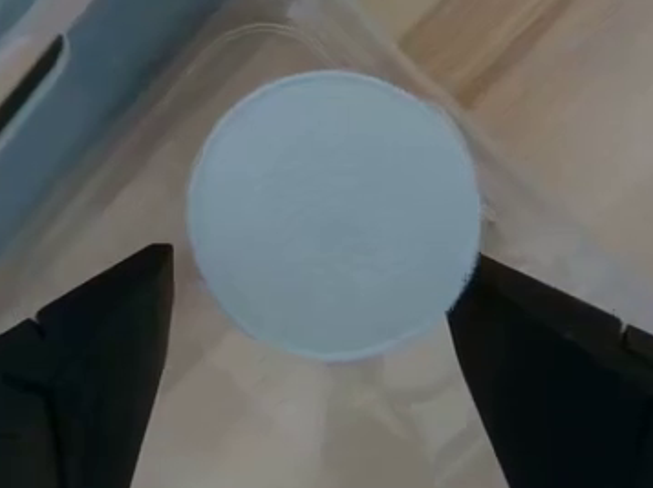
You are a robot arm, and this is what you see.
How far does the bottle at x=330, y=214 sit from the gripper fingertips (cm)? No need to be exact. 4
